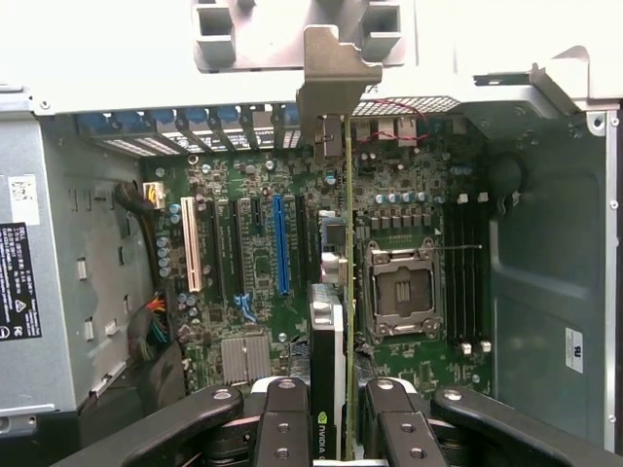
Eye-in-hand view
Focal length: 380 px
How much larger is the depth of point (91, 59) than that of the gpu near (330, 330)? (in m) Answer in a sentence. Answer: Point (91, 59) sits 0.230 m further back.
How much larger is the depth of point (474, 386) than that of point (61, 391)? (in m) Answer in a sentence. Answer: Point (474, 386) sits 0.180 m further back.
How much larger is the depth of point (461, 364) than that of point (583, 316)? (in m) Answer in a sentence. Answer: Point (461, 364) sits 0.122 m further back.
How much larger is the depth of point (217, 213) than that of point (235, 85)? (in m) Answer in a sentence. Answer: Point (217, 213) sits 0.150 m further back.
how far away is point (235, 85) from the gpu near (330, 330)
(in m) Answer in a sentence. Answer: I'd say 0.147 m.
